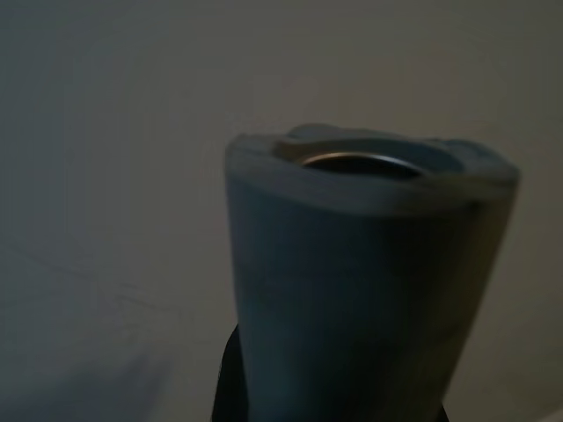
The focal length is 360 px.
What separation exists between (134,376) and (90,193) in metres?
0.153

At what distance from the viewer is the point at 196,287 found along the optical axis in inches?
9.96

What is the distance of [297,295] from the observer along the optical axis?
109 mm

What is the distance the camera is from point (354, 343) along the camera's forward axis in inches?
4.04

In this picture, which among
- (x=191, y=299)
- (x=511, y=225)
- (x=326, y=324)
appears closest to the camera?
(x=326, y=324)

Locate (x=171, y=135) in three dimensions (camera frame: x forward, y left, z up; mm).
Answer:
(208, 65, 42)

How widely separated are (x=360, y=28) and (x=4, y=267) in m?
0.261

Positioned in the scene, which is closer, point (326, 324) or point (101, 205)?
point (326, 324)

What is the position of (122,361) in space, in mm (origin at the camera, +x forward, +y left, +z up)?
(265, 119, -116)

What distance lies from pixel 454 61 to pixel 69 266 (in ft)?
0.953

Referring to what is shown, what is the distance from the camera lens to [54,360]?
0.249 meters

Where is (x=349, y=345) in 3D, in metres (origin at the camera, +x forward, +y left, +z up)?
(0.099, -0.019, -0.039)

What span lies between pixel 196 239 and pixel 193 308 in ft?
0.186

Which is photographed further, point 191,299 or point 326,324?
point 191,299

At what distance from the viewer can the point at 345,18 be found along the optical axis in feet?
0.700

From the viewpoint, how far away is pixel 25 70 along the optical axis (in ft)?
0.586

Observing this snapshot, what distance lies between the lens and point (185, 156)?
0.216 m

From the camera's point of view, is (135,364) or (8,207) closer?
(8,207)

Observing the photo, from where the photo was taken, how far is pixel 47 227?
21.1 cm

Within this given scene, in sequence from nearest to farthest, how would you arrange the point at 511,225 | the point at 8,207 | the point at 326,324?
the point at 326,324 < the point at 8,207 < the point at 511,225

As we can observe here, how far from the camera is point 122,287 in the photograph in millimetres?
239

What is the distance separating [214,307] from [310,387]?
170 mm

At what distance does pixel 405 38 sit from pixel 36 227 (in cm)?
25.7
